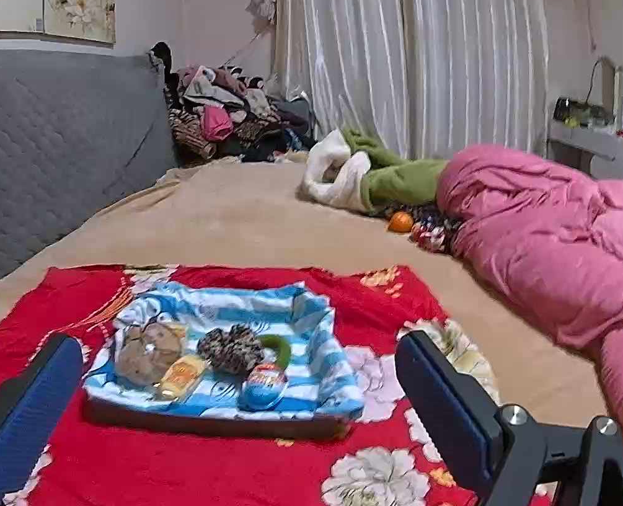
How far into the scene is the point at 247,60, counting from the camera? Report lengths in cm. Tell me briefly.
The camera is 254cm from the point at 247,60.
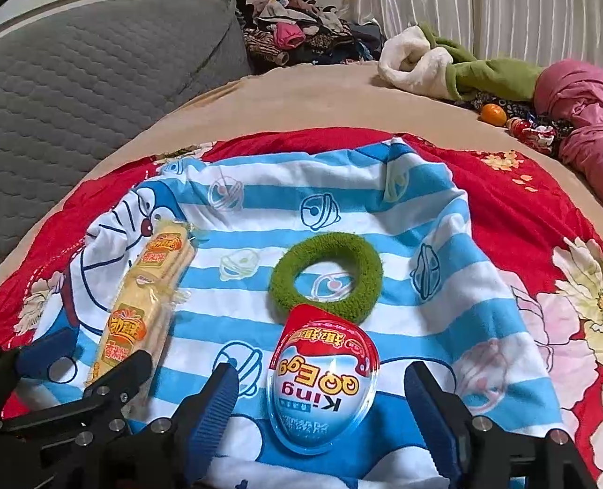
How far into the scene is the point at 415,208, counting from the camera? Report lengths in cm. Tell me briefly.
The camera is 20cm from the point at 415,208.
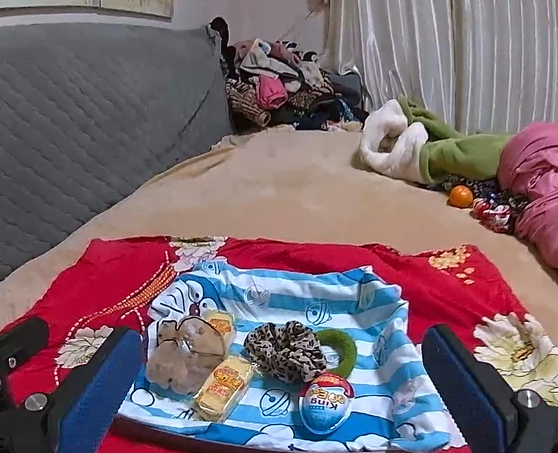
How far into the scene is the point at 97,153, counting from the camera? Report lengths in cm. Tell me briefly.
The camera is 90cm from the point at 97,153.
